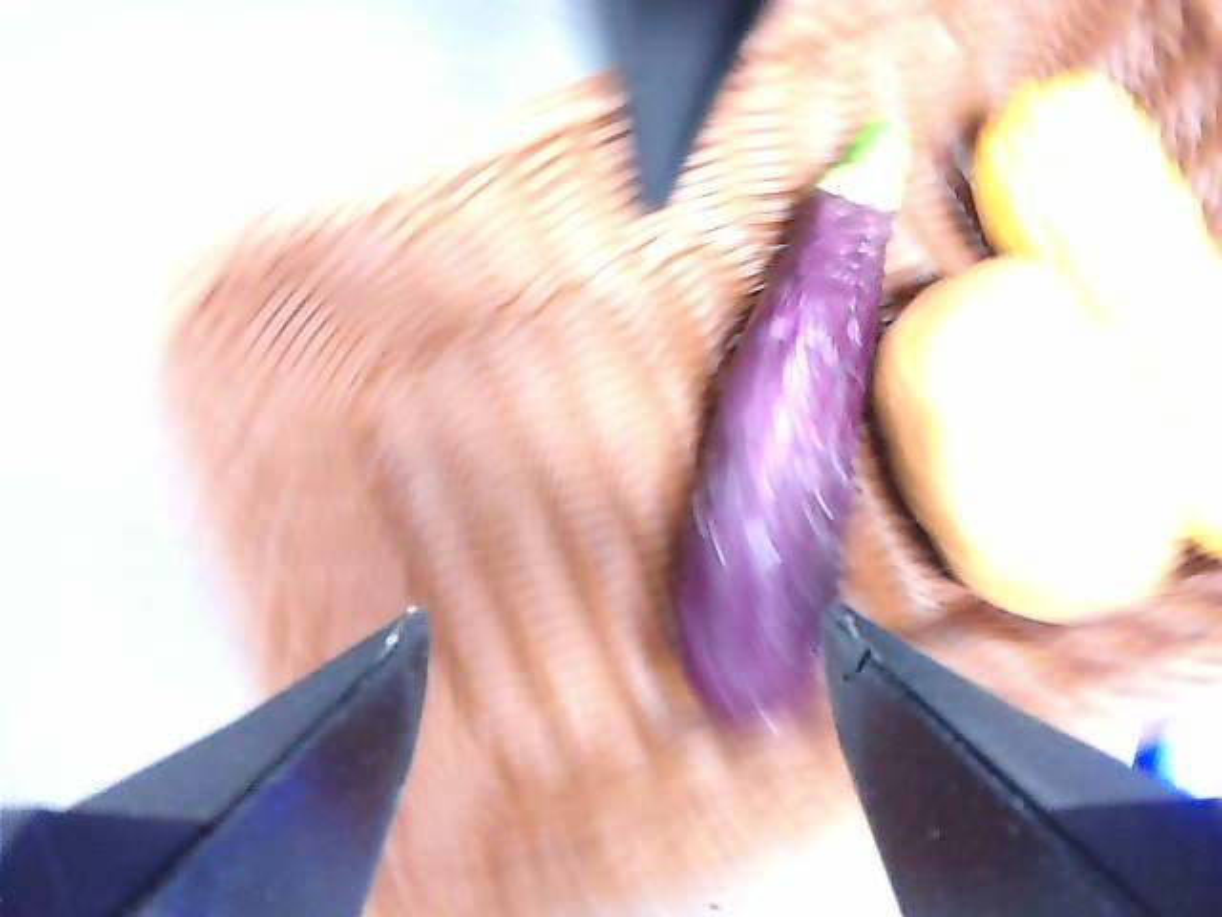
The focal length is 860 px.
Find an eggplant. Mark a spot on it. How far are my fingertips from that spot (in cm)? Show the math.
Where the fingertips would meet: at (624, 635), depth ≈ 13.3 cm
Eggplant: at (783, 478), depth ≈ 20.8 cm
Ahead = object depth − fingertip depth = 20.8 − 13.3 = 7.5 cm
Right of the fingertips ≈ 3.8 cm
Down from the fingertips ≈ -2.2 cm
Total distance = √(ahead² + right² + down²) = √(7.5² + 3.8² + (-2.2)²) = 8.7 cm
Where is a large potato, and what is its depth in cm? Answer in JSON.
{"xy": [1020, 459], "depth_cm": 20.1}
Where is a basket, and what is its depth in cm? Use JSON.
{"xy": [476, 478], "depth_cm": 23.2}
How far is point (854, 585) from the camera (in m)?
0.237
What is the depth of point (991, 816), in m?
0.057
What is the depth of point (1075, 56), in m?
0.260
